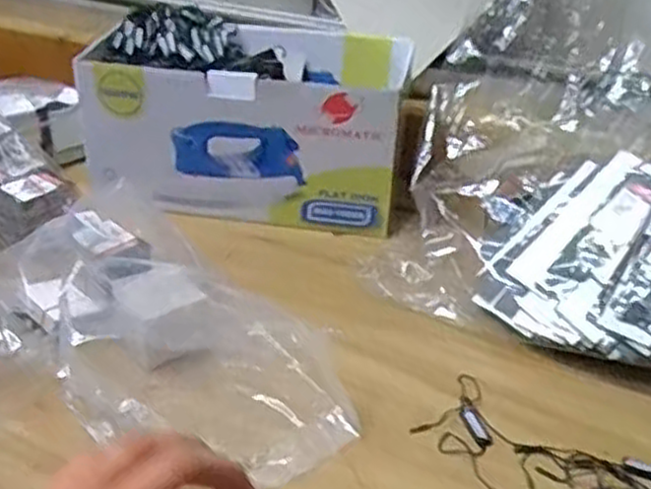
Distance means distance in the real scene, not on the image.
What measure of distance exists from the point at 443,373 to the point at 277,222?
0.705 ft

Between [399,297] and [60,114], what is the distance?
38.5 cm

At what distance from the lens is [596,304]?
52.6 cm

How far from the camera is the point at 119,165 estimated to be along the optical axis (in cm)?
68.7

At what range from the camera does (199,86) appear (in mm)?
628

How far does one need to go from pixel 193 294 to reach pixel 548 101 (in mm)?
337

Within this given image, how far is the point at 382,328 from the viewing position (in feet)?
1.867

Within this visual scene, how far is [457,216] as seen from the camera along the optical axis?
59.6cm

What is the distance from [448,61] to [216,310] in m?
0.300

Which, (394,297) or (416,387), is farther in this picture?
(394,297)

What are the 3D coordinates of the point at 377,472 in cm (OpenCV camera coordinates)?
(3.0, 13.2, 45.4)

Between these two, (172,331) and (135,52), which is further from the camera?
(135,52)

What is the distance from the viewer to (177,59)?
2.203ft

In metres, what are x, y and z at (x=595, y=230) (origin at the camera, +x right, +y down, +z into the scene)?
(0.185, -0.010, 0.550)

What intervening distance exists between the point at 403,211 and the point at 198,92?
216mm

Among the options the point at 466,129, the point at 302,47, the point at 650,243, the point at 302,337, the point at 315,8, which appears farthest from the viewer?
the point at 315,8

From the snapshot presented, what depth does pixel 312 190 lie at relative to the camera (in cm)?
66.2

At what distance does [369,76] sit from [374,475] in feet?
1.275

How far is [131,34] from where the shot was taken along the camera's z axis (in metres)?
0.689

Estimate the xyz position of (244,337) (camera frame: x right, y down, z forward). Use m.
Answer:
(-0.053, 0.061, 0.514)

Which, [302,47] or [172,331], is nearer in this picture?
[172,331]

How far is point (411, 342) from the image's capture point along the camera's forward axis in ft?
1.837

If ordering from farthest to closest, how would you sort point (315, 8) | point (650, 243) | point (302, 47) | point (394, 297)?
point (315, 8)
point (302, 47)
point (394, 297)
point (650, 243)
